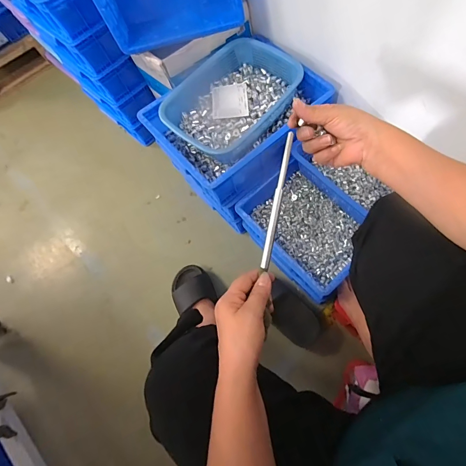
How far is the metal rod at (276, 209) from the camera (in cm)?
41.8
